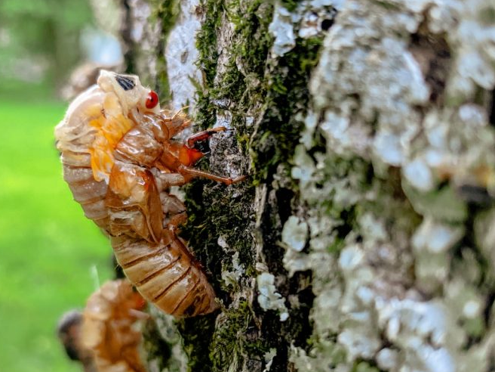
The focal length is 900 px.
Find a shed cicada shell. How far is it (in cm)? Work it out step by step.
Position in the image: (138, 187)
Edges: (99, 75), (185, 314)
Size in the image = √((185 - 99)² + (314 - 75)²) = 254 px
Physical size ≈ 2.8 cm
Distance from the camera = focal length · physical size / size in the image = 900 · 2.8 / 254 = 9.9 cm
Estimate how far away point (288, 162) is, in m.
0.08
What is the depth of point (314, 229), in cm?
8.0
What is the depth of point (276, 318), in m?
0.08
